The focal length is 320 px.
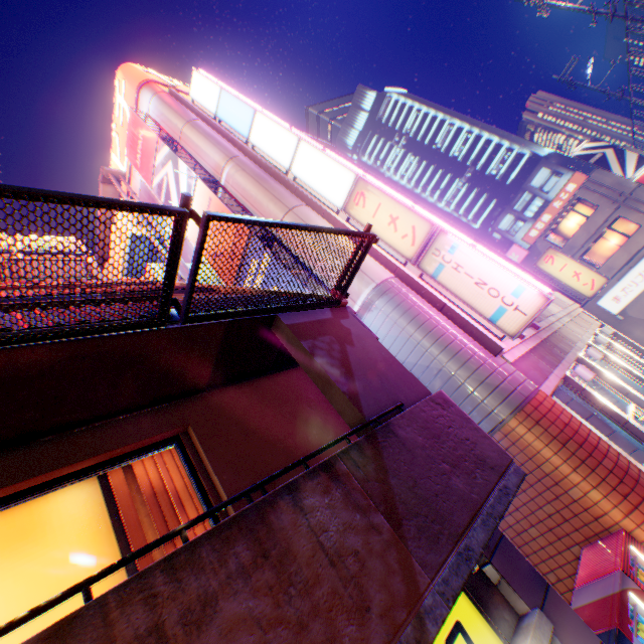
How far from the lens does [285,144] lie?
1324 cm

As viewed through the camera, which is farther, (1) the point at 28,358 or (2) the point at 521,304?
(2) the point at 521,304

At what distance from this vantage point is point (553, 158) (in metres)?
47.9

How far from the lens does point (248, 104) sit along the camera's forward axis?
1460 centimetres

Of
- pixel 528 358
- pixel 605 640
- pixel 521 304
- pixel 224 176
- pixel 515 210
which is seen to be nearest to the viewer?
pixel 605 640

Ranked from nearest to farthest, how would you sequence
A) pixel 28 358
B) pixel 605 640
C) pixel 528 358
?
pixel 28 358, pixel 605 640, pixel 528 358

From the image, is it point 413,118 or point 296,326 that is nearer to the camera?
point 296,326

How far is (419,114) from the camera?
61156 mm

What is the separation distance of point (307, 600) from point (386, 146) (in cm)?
7621

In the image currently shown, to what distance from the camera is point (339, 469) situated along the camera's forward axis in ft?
8.45

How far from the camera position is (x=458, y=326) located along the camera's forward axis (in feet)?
27.3

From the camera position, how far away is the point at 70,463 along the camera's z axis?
302cm

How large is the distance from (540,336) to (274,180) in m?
11.0

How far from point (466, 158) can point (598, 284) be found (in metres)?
48.5

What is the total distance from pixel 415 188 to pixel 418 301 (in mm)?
62433

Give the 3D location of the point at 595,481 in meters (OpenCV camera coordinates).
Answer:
(5.20, 3.04, 6.13)

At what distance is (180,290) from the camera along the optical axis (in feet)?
23.1

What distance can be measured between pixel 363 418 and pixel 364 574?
1.42m

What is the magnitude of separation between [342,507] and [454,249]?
827 cm

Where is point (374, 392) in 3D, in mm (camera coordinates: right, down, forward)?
(608, 816, 3705)

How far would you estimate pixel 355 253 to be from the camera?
15.0 ft

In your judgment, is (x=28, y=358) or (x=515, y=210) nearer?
(x=28, y=358)

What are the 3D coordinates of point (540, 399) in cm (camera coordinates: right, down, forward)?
(480, 171, 706)
